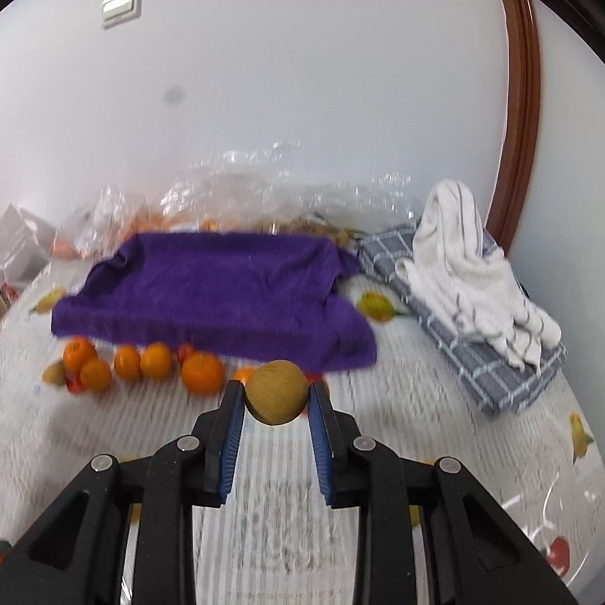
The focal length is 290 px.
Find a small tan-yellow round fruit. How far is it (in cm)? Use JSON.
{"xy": [276, 389], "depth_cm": 10.9}
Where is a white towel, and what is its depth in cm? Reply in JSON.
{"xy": [473, 291], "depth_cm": 27.3}
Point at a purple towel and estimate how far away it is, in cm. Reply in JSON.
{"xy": [258, 297], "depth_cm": 35.6}
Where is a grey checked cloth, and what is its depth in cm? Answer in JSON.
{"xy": [498, 385], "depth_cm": 22.0}
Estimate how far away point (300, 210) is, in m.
0.419
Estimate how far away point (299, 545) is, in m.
0.153
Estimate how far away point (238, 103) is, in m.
0.400
